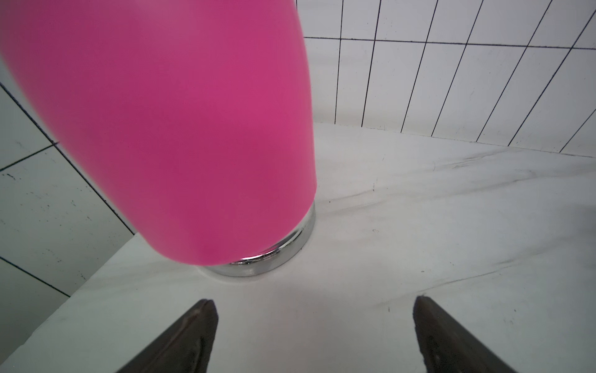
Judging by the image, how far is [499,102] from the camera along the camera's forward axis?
0.34 meters

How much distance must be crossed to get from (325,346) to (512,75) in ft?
1.43

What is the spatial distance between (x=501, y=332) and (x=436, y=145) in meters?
0.26

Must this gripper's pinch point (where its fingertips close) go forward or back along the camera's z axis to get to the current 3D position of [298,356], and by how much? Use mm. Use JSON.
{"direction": "forward", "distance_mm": 58}

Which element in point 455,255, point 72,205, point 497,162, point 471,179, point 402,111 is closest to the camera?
point 455,255

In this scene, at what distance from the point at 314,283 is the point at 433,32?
0.38 meters

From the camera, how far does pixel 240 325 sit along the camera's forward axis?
0.17 metres

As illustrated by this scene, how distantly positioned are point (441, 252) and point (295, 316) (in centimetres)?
15.6

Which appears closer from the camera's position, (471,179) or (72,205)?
(72,205)

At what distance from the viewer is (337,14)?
0.34m

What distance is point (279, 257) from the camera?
207mm

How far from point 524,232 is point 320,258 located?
22.4 cm

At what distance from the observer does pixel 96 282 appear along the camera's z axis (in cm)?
19.5

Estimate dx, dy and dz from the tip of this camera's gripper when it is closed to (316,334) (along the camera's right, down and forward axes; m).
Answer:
(0.010, 0.058, 0.068)

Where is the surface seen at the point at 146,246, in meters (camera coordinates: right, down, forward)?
(-0.166, 0.060, 0.220)

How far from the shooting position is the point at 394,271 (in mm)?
197

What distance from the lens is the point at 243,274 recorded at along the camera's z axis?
195 mm

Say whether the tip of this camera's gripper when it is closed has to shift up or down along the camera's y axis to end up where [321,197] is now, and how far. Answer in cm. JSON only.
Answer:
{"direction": "up", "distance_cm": 3.6}

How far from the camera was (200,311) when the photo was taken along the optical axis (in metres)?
0.08

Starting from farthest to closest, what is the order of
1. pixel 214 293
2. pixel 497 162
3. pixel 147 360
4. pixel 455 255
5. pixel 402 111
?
pixel 402 111, pixel 497 162, pixel 455 255, pixel 214 293, pixel 147 360

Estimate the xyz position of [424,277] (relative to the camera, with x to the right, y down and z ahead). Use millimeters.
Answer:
(112, 80, 193)

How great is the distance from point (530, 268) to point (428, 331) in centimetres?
20.5

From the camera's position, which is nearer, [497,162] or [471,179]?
[471,179]

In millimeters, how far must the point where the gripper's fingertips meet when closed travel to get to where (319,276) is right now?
105

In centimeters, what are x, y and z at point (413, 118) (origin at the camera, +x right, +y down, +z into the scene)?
(20.3, -11.7, 38.8)

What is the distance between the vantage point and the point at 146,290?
187 mm

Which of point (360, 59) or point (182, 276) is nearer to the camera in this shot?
point (182, 276)
